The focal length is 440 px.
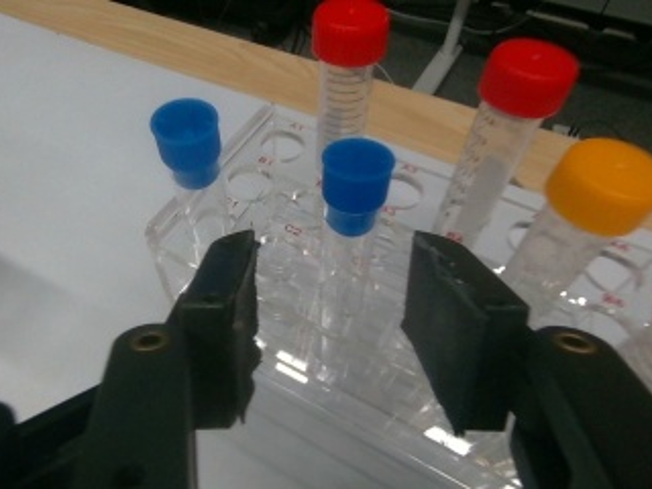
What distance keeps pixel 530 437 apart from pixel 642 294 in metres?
0.10

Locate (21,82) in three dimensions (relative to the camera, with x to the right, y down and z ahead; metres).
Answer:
(-0.217, -0.116, 0.296)

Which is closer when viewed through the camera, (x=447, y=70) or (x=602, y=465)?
(x=602, y=465)

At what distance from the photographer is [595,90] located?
1517mm

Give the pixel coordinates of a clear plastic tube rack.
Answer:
[286,306]

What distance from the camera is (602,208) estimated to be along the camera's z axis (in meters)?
0.10

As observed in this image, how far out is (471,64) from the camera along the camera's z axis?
1552 mm

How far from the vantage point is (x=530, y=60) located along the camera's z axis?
0.11 meters

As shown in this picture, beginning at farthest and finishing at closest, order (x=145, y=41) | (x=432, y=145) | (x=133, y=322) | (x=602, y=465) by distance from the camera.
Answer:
1. (x=145, y=41)
2. (x=432, y=145)
3. (x=133, y=322)
4. (x=602, y=465)

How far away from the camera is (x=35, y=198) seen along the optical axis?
9.20 inches

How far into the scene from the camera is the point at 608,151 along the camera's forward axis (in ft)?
0.33

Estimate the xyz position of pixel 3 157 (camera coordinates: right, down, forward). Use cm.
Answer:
(-19.5, -5.2, 25.0)

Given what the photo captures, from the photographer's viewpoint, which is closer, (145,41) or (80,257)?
(80,257)

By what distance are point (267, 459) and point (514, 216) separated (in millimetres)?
184

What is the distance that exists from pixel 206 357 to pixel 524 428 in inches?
2.03

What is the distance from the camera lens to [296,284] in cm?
13.6

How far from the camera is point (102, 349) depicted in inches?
7.31

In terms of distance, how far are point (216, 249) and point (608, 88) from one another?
1796 mm
